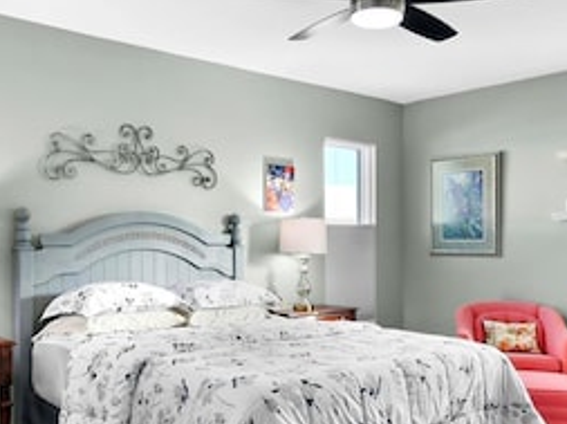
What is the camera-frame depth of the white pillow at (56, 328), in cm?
406.2
